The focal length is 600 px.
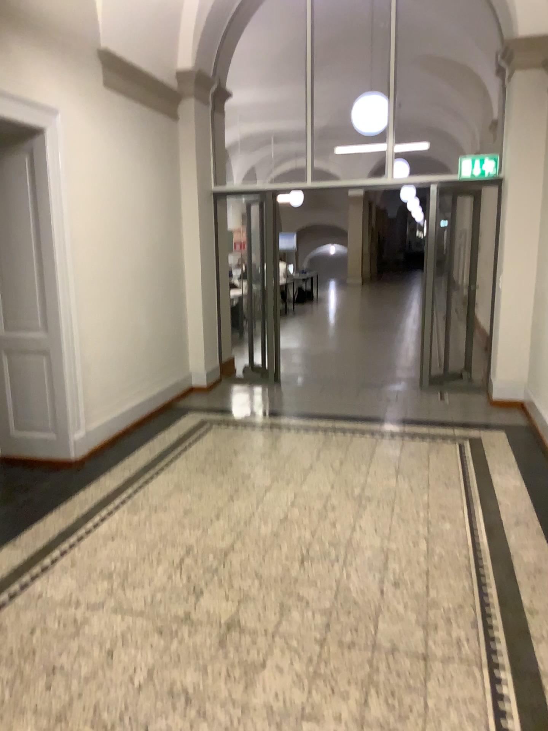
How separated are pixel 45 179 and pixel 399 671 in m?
3.61

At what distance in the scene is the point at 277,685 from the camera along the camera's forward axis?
2.14m

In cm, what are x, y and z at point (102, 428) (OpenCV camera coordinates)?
(-134, 56, 477)

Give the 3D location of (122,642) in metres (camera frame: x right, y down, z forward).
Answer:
(-0.59, 1.12, 2.37)

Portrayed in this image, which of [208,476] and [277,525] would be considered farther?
[208,476]

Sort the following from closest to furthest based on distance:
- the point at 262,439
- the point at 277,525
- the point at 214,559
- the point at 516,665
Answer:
the point at 516,665, the point at 214,559, the point at 277,525, the point at 262,439

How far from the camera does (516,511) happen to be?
3459 millimetres

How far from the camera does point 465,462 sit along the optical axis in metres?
4.17

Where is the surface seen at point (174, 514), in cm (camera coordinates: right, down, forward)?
(-57, 90, 347)

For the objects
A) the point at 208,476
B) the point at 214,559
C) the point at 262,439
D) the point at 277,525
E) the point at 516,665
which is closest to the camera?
the point at 516,665

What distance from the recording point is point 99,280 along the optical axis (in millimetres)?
4762

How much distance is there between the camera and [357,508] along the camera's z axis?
351 cm

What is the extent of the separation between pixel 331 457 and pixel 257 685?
7.43ft

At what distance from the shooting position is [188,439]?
472 centimetres

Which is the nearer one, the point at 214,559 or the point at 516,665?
the point at 516,665

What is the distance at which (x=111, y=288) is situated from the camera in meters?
4.93

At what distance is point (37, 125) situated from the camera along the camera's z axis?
3965 millimetres

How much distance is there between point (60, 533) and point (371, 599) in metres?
1.69

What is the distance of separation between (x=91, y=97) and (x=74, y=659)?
3.88 meters

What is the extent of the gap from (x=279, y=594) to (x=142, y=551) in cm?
79

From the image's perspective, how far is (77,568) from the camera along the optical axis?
291 centimetres

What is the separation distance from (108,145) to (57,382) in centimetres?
194

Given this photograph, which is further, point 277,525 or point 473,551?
point 277,525
